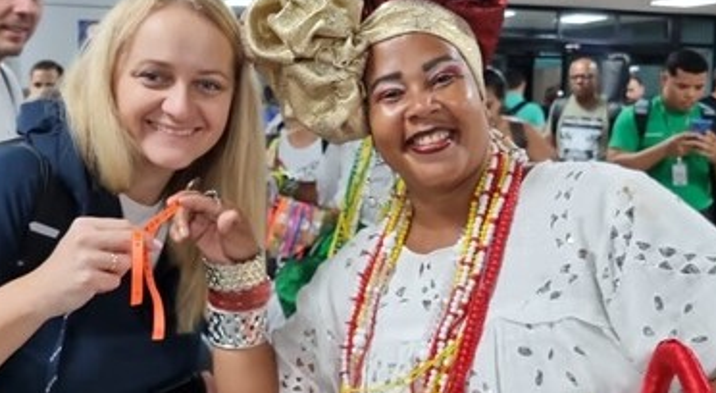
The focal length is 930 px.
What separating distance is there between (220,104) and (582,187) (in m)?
0.55

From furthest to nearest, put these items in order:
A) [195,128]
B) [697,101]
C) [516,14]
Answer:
[516,14], [697,101], [195,128]

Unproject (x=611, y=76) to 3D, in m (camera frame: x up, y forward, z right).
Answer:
(1.41, 11.03, 2.94)

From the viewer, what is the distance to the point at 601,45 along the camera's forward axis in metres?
14.6

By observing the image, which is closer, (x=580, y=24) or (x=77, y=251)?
(x=77, y=251)

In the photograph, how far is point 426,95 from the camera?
4.26ft

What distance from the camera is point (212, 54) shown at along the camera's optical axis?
4.60 feet

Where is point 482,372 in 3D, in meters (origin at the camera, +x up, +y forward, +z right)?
(-0.23, 1.26, 0.16)

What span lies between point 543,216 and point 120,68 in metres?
0.67

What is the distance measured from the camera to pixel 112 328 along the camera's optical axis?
54.7 inches

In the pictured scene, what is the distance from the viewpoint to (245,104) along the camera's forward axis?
4.99 ft

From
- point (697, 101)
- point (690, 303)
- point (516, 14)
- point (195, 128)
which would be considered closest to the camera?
point (690, 303)

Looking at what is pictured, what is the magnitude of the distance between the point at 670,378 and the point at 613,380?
0.26 feet

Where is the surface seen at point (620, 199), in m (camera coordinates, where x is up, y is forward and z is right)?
(0.00, 1.24, 0.34)

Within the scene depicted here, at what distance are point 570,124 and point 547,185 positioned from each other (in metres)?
4.81

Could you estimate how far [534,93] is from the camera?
48.1 feet

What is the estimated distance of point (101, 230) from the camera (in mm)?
1197

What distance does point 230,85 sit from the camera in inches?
57.3

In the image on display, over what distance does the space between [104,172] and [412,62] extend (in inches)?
19.1

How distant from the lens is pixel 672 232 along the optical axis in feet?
3.95

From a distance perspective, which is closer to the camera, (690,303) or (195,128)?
(690,303)

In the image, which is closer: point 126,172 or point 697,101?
point 126,172

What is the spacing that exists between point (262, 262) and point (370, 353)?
0.21 m
